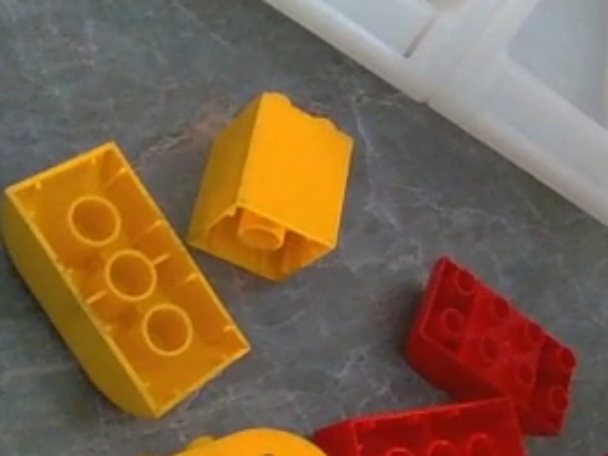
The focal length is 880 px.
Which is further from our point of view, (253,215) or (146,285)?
(253,215)

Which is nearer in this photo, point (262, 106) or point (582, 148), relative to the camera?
point (262, 106)

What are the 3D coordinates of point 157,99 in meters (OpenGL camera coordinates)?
(-0.044, 0.039, -0.270)

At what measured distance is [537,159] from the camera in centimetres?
30.9

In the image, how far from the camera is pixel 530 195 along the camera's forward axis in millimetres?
351

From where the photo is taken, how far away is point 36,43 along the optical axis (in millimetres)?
254

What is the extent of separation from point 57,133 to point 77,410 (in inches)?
3.00

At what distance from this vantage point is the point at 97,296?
216 mm

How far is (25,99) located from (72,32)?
1.11 inches

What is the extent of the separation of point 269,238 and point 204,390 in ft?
0.148

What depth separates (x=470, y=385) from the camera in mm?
279

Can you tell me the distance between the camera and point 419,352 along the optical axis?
275 mm

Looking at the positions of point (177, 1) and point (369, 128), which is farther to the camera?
point (369, 128)

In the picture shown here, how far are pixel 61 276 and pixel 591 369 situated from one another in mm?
212

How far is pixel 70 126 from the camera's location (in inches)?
9.86

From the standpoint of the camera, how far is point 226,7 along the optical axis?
11.75 inches

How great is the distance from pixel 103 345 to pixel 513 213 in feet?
0.610

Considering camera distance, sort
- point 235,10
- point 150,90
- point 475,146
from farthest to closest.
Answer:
point 475,146 > point 235,10 > point 150,90

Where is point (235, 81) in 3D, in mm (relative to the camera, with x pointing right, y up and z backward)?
(-22, 48, -288)

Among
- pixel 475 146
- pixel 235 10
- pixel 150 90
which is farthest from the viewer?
pixel 475 146

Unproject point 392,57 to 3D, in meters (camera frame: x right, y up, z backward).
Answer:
(0.029, 0.056, -0.284)

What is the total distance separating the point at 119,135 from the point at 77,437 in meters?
0.086

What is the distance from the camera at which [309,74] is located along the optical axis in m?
0.308
